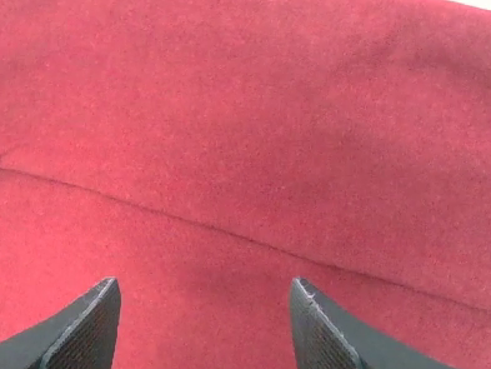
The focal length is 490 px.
- Distance the end effector must still advance to come level with the maroon cloth at (50, 113)?
- Something like 0.103 meters.
- The maroon cloth at (50, 113) right of the gripper?
- No
